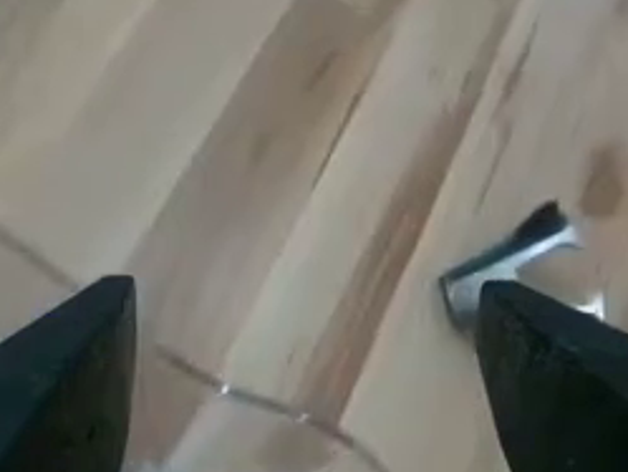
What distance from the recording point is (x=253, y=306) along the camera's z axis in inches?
11.28

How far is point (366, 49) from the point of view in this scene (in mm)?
340

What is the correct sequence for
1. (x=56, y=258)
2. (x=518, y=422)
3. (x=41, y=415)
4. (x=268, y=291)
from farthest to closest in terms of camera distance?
1. (x=268, y=291)
2. (x=56, y=258)
3. (x=518, y=422)
4. (x=41, y=415)

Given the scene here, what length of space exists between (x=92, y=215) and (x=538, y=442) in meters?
0.21

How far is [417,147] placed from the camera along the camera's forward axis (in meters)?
0.33

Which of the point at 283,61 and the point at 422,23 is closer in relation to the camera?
the point at 283,61

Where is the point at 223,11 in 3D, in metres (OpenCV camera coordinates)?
(-0.036, -0.089, 0.319)

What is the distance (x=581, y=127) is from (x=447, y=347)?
0.13m

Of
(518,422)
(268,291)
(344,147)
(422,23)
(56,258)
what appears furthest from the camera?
(422,23)

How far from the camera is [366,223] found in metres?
0.31

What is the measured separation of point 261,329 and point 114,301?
191mm

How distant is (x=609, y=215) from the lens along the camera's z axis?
0.36m

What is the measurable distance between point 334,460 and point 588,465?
8.03 inches

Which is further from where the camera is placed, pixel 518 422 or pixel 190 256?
pixel 190 256

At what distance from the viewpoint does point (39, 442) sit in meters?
0.07

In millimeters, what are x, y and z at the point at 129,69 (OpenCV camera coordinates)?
(-69, -62, 297)

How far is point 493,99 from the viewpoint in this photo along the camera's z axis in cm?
35.6

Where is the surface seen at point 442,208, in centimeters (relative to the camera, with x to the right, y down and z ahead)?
(5.0, -1.1, 32.9)

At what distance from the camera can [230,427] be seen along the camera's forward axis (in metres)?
0.27

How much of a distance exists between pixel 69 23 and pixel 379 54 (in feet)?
0.42

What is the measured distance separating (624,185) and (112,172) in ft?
0.73

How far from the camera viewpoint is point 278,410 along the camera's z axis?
0.28m

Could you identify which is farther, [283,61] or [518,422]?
[283,61]
